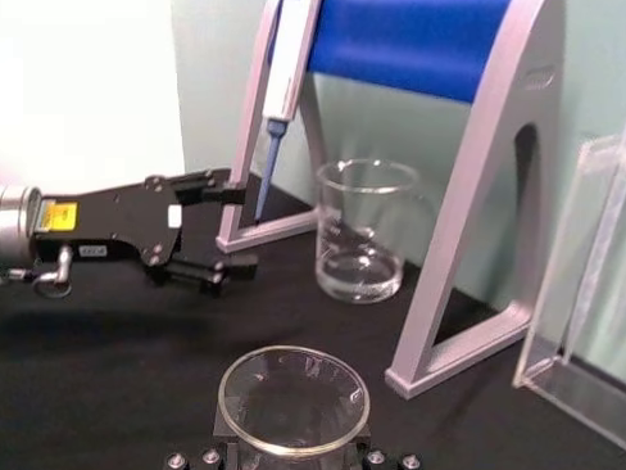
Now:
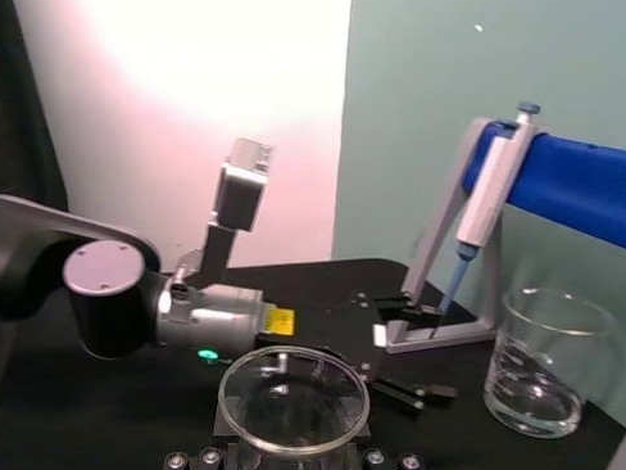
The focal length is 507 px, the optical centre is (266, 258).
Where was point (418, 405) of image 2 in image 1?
[216, 278]
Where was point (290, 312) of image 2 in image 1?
[72, 206]
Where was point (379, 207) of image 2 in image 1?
[217, 115]
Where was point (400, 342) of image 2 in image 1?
[235, 239]
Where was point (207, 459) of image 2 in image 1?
on the gripper
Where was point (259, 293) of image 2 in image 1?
[29, 188]
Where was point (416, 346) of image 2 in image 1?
[253, 241]
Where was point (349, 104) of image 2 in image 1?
[172, 7]
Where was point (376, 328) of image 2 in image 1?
[171, 209]
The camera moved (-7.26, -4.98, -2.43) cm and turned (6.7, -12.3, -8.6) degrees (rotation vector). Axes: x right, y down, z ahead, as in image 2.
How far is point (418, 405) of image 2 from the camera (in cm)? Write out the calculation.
Same point in image 1: (216, 278)
Lens distortion: small
Without the rotation = (216, 278) rotated by (-6.7, 12.3, 8.6) degrees = (318, 338)
Parallax in x = 318 − 418 = -100 px
Pixels from centre = 318 − 266 = 52 px
Depth = (focal length × move right − pixels from centre × move ahead) / parallax = (507 × (-7.26) − 52 × (-2.43)) / (-100) = (-3680.82 − (-126.36)) / (-100) = -3554.46 / (-100) = 35.5 cm
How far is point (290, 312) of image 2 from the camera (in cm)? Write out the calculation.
Same point in image 1: (72, 206)
Lens distortion: small
Without the rotation = (72, 206) rotated by (-6.7, 12.3, 8.6) degrees = (195, 248)
Parallax in x = 195 − 290 = -95 px
Pixels from centre = 195 − 266 = -71 px
Depth = (focal length × move right − pixels from centre × move ahead) / parallax = (507 × (-7.26) − (-71) × (-2.43)) / (-95) = (-3680.82 − 172.53) / (-95) = -3853.35 / (-95) = 40.6 cm
